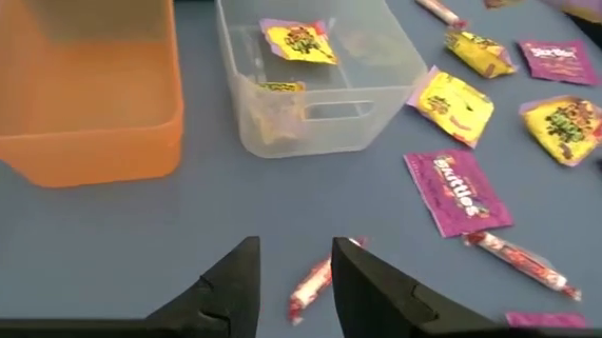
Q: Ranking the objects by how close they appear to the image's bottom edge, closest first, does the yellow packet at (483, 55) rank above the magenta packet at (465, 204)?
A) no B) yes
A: A) no
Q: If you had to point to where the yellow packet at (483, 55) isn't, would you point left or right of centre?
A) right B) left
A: B) left
